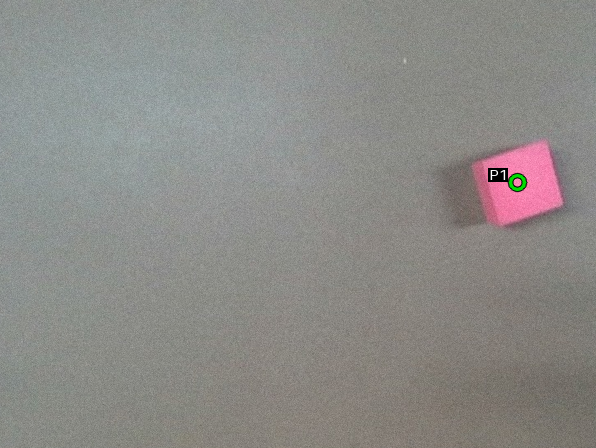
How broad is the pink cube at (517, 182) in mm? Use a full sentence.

The physical width of the pink cube at (517, 182) comes out to 67mm.

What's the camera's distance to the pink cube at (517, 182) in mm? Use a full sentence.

The pink cube at (517, 182) has a depth from the camera of 564mm.

